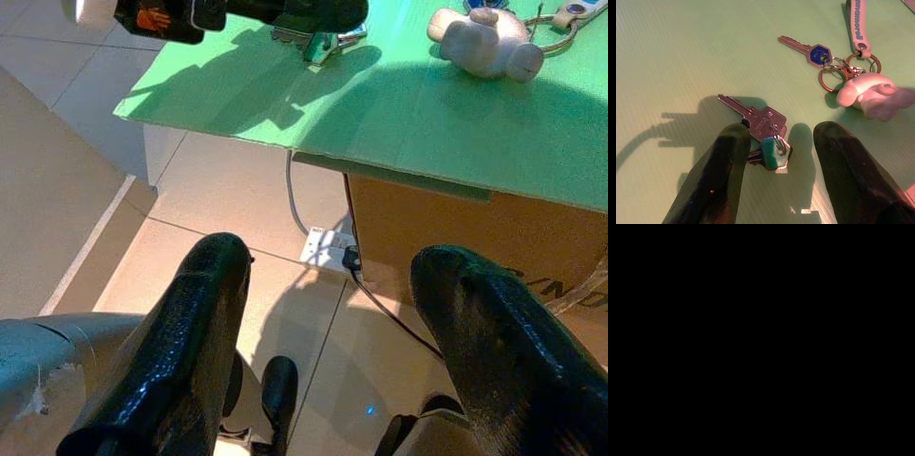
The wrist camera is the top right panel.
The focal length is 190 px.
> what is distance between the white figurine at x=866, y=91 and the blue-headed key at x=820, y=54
My estimate is 2.1 inches.
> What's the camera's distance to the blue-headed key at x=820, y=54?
The blue-headed key at x=820, y=54 sits about 6.5 inches away.
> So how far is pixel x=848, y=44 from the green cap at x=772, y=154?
5.1 inches
